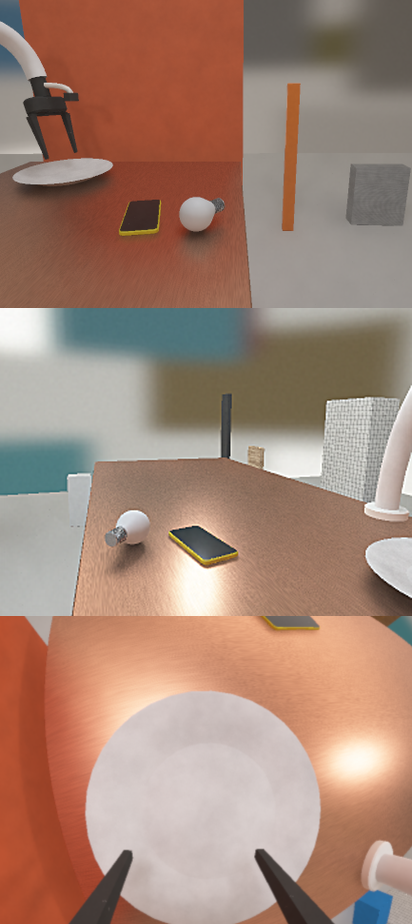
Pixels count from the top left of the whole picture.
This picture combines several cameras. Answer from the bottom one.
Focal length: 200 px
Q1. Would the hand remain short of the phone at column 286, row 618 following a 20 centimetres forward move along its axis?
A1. Nope.

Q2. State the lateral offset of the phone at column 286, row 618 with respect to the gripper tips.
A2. 17.5 centimetres right, roughly.

